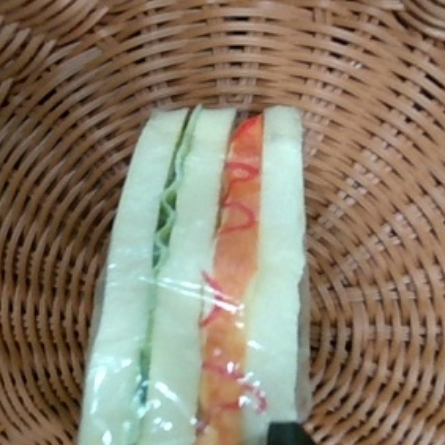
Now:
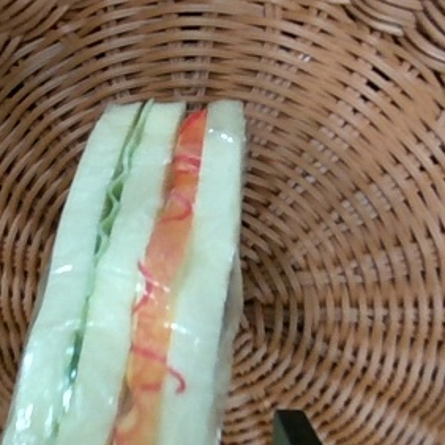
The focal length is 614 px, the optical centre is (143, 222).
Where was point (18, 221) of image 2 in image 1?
[47, 235]
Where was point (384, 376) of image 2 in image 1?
[435, 397]
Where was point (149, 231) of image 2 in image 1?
[212, 241]
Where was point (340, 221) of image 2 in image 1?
[392, 234]
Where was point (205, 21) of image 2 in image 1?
[252, 26]
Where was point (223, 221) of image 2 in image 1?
[291, 231]
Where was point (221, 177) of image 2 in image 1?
[285, 185]
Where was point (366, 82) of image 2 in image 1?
[420, 90]
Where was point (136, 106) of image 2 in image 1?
[183, 112]
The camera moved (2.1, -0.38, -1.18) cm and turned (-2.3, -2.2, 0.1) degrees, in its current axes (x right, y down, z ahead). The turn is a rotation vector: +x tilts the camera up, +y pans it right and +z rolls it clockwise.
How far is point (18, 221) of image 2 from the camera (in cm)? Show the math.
Same point in image 1: (47, 235)
Lens distortion: small
With the camera's turn undone = (47, 235) rotated by (2.3, 2.2, -0.1) degrees = (71, 210)
Shift in x = 71 - 18 = 53 px
Pixels from centre = 71 - 143 = -72 px
Depth = (focal length · move right - pixels from centre · move ahead) / shift = (614 · 2.1 - (-72) · (-1.18)) / 53 = (1289.4 - 84.96) / 53 = 1204.44 / 53 = 22.7 cm
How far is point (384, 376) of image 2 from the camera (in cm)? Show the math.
Same point in image 1: (435, 397)
Lens distortion: small
With the camera's turn undone = (435, 397) rotated by (2.3, 2.2, -0.1) degrees = (461, 373)
Shift in x = 461 - 384 = 77 px
Pixels from centre = 461 - 143 = 318 px
Depth = (focal length · move right - pixels from centre · move ahead) / shift = (614 · 2.1 - 318 · (-1.18)) / 77 = (1289.4 - (-375.24)) / 77 = 1664.64 / 77 = 21.6 cm
